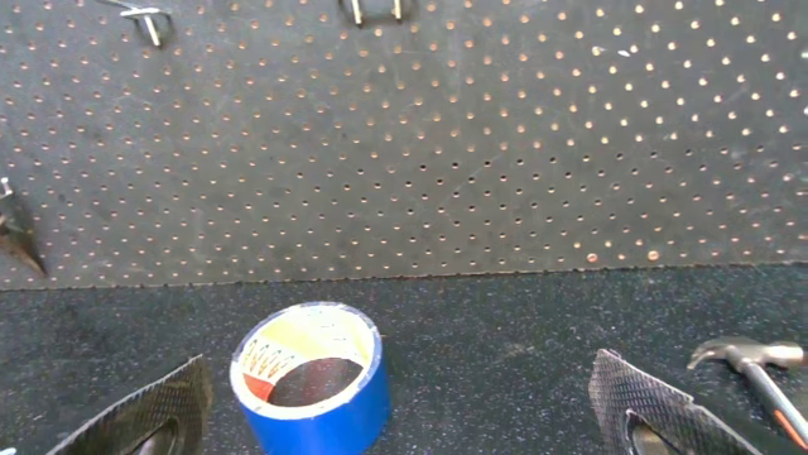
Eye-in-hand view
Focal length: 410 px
lateral correction for the pegboard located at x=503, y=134	right
the tape roll L/R of the jaws	left
end effector approach offset of the hammer	120 mm
the hammer sideways distance from gripper	right 213 mm
Image vertical correction to aim the fingers at the tape roll	down
remaining gripper advance to the pegboard	242 mm
